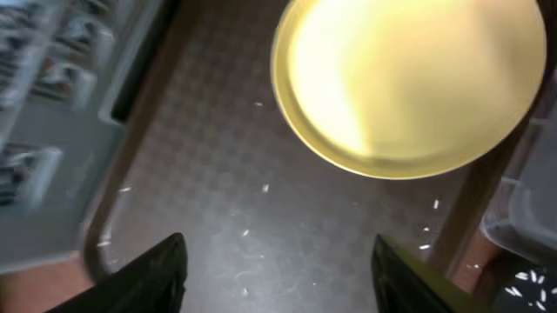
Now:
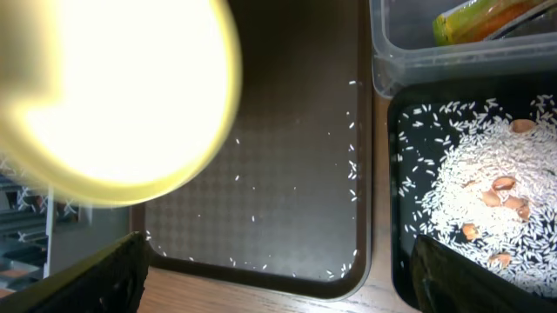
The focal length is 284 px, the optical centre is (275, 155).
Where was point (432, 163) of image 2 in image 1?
out of view
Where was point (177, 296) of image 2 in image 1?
out of view
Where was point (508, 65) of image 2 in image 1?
out of view
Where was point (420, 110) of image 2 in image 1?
[526, 276]
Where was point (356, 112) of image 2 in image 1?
[438, 234]
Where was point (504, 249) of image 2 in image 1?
out of view
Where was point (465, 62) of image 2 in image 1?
out of view
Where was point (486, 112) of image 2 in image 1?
out of view
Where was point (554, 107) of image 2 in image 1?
out of view
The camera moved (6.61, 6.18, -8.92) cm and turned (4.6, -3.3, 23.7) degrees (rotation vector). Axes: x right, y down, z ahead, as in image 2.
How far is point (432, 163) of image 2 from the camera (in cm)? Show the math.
Same point in image 1: out of view, so can't triangulate
Depth by eye ≈ 25.9 cm
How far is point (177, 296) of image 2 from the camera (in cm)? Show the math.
Same point in image 1: out of view, so can't triangulate
Depth by eye ≈ 35.3 cm
